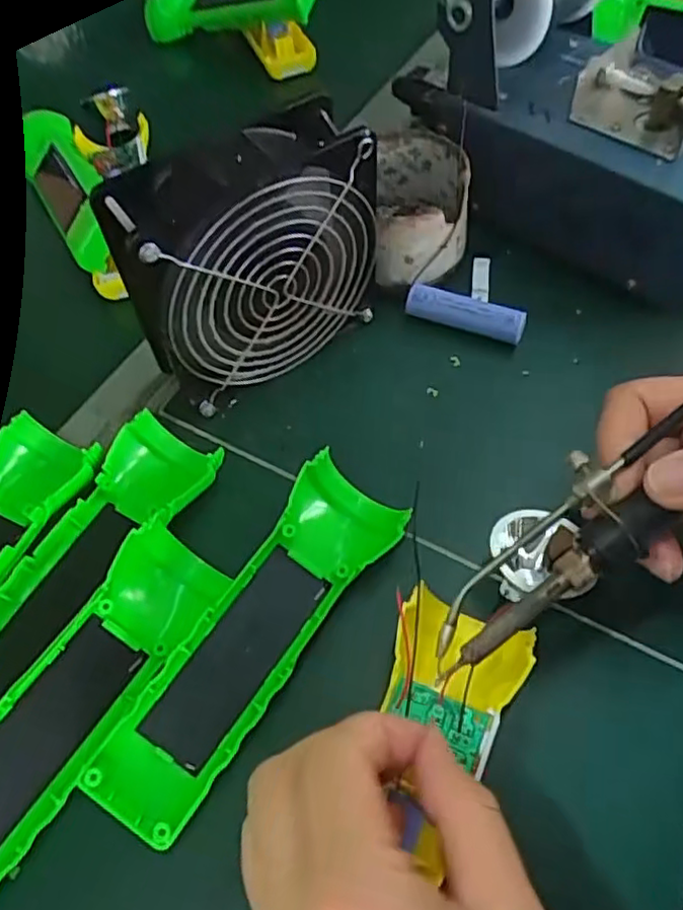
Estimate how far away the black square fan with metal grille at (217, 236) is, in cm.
32.3
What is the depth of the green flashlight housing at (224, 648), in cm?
27.2
